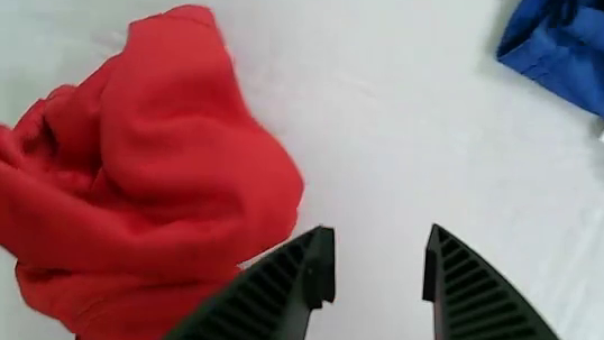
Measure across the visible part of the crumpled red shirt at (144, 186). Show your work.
Physical size: about 14.5 cm
Edges: (18, 285), (247, 107)
Size in the image = sqrt((247 - 18)^2 + (285 - 107)^2) = 290 px
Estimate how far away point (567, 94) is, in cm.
23.1
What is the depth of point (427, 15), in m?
0.240
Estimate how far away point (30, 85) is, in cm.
28.3
